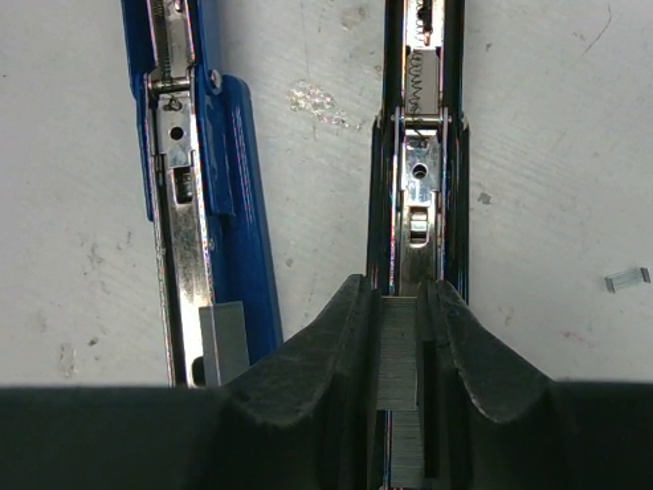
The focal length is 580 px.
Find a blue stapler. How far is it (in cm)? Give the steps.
Pixel: (205, 207)
Opposite edges: (141, 147), (253, 132)
Size in the image = √((253 − 141)² + (147 − 132)²) = 113 px
Physical size ≈ 3.5 cm
Depth = focal length × physical size / size in the image = 580 × 3.5 / 113 = 18.0 cm
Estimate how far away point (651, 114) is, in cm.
19.4
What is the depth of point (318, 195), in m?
0.195
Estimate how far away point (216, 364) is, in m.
0.165
